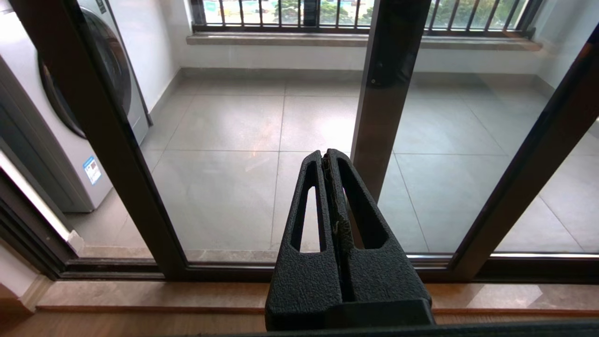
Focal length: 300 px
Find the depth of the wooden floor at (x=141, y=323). Approx. 90.9 cm
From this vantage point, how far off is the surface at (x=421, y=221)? Approx. 82.2 cm
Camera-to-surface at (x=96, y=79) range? Approx. 52.2 cm
